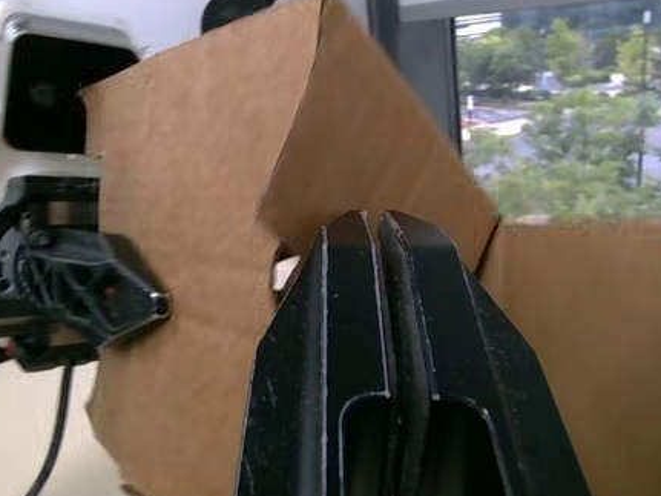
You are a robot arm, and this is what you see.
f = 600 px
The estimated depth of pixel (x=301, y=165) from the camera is 10.1 centimetres.
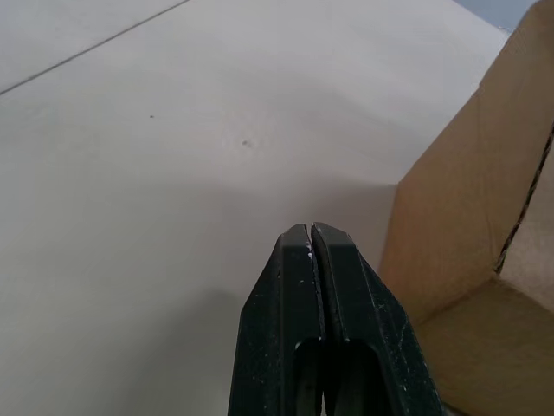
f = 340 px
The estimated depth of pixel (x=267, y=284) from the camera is 6.9 centimetres.
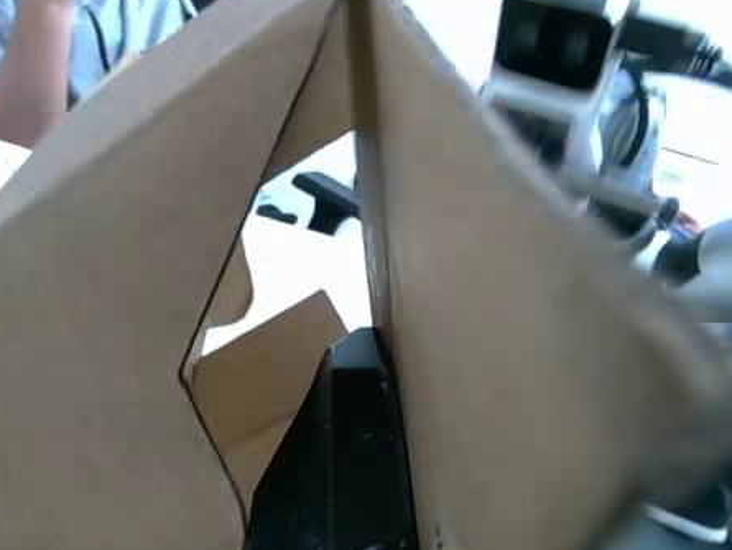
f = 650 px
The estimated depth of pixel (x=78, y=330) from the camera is 6.8 centimetres.
